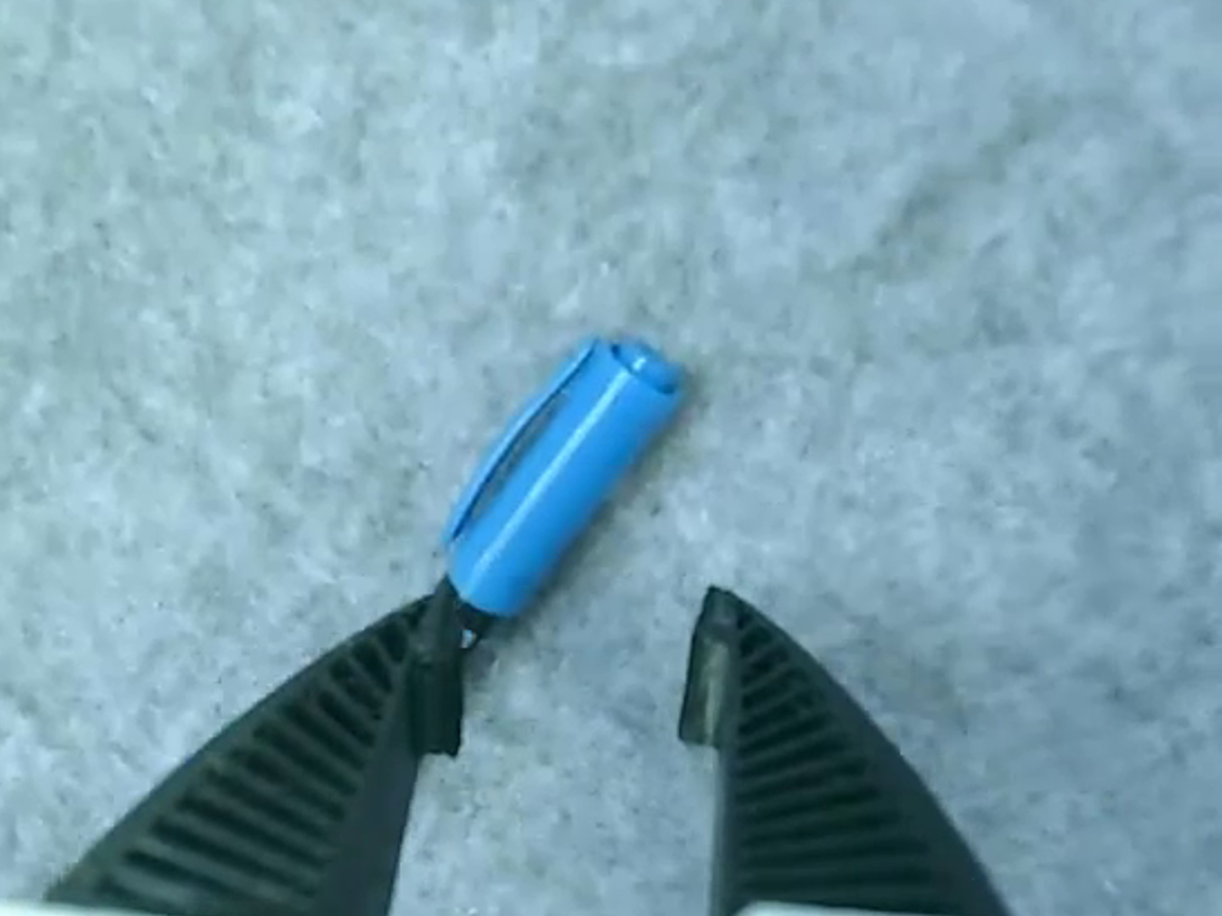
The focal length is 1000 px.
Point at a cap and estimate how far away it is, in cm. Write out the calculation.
Position in the image: (557, 474)
Opposite edges: (504, 435), (599, 508)
Size in the image = sqrt((599 - 504)**2 + (508 - 435)**2) = 120 px
Actual size ~ 1.6 cm
Depth = focal length * actual size / size in the image = 1000 * 1.6 / 120 = 13.3 cm
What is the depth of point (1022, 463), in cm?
13.0
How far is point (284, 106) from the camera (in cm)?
13.1
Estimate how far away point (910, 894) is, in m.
0.080
